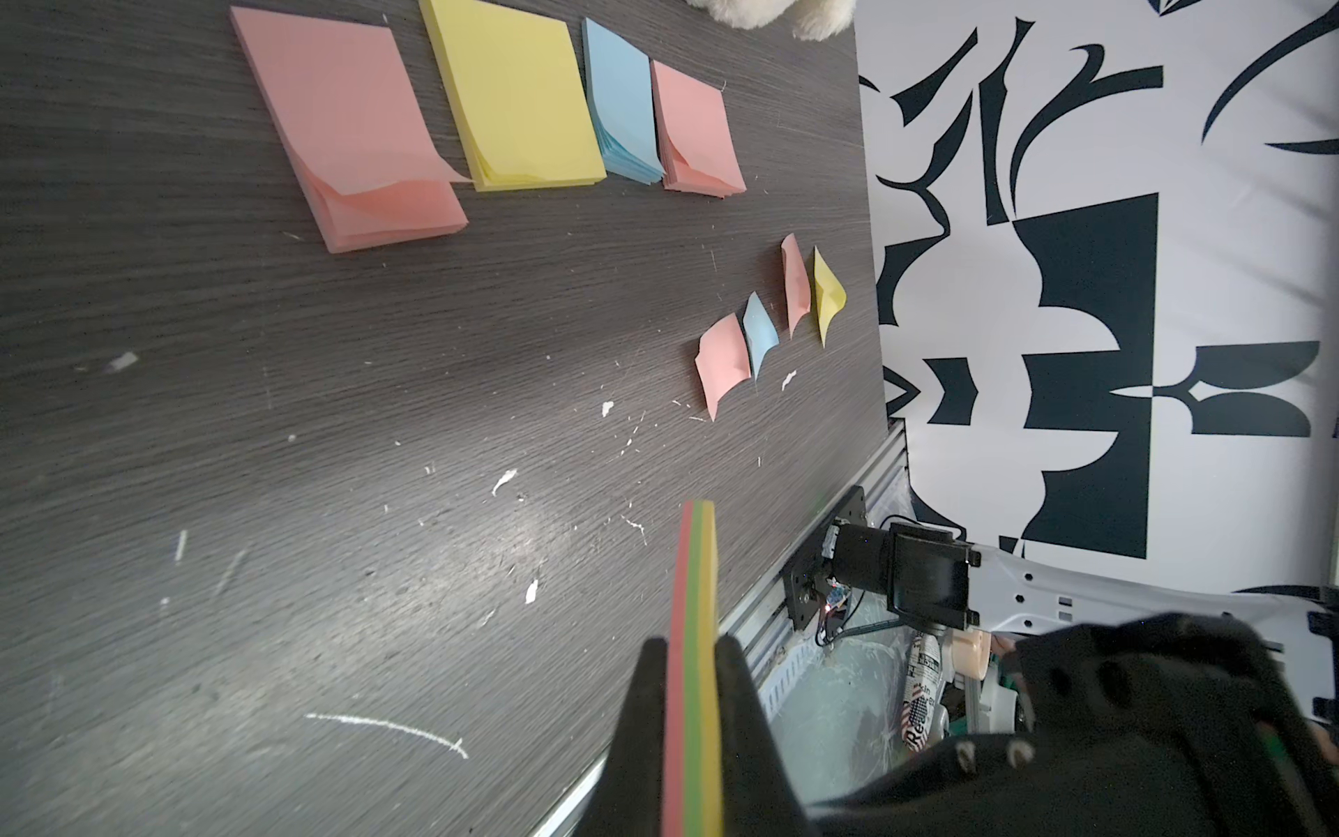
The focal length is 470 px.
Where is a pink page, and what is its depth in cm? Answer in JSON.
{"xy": [374, 176], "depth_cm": 17.6}
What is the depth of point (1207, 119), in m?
0.49
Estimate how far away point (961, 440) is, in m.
0.72
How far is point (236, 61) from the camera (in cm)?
16.1
